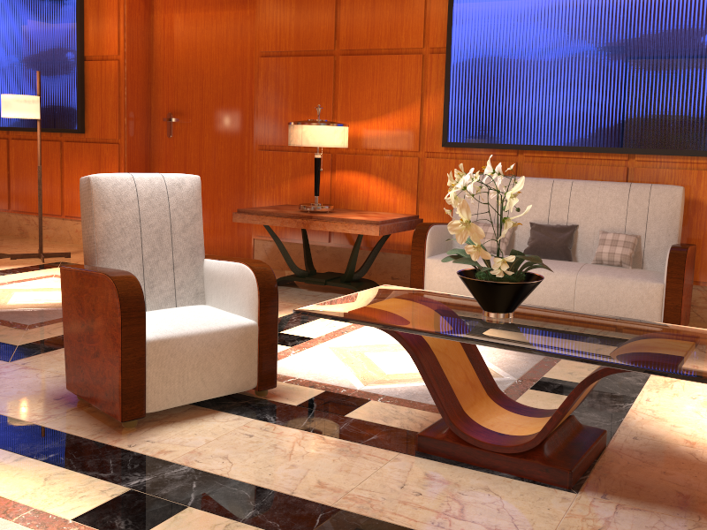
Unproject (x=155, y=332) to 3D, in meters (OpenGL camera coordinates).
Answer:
(-0.78, -0.27, -3.13)

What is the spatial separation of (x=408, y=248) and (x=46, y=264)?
10.3 feet

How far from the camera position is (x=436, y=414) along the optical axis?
11.0 ft

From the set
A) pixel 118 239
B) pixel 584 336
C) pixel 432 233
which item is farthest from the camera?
pixel 432 233

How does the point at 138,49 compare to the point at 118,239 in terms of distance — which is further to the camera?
the point at 138,49

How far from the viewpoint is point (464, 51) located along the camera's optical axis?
5785mm

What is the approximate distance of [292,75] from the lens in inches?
260

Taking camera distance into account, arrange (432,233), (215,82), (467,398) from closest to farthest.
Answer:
(467,398)
(432,233)
(215,82)

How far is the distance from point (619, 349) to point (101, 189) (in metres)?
2.18

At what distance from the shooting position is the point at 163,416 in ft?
10.7

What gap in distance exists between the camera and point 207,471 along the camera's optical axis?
108 inches

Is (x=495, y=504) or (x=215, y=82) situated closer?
(x=495, y=504)

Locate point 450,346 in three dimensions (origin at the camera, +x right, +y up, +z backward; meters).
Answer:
(0.39, -0.32, -3.12)

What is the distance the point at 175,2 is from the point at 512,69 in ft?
12.0

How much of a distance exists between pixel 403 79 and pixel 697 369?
4219 millimetres

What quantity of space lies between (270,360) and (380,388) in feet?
1.81

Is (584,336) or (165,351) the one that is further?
(165,351)

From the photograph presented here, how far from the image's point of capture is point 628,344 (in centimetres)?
264

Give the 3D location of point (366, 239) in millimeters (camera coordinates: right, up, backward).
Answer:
(107, 208, -6445)

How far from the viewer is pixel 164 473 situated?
8.90ft

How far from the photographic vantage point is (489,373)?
10.7 feet

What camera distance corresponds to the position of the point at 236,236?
756cm

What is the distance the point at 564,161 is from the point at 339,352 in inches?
94.8
